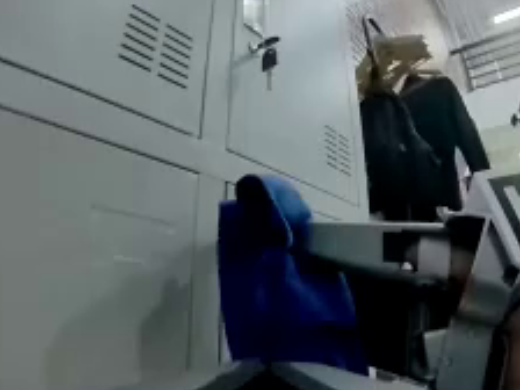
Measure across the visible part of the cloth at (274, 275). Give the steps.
Real size ~ 7.9 cm
Edges: (218, 280), (337, 271)
Apparent size = sqrt((337 - 218)**2 + (280 - 271)**2) = 119 px
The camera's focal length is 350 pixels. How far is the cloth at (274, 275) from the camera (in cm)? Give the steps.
Distance = focal length * real size / apparent size = 350 * 7.9 / 119 = 23.2 cm
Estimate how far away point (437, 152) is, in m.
1.353
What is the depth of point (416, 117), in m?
1.392
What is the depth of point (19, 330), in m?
0.165
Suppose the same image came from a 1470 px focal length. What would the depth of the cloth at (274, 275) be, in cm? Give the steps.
Distance = focal length * real size / apparent size = 1470 * 7.9 / 119 = 97.6 cm
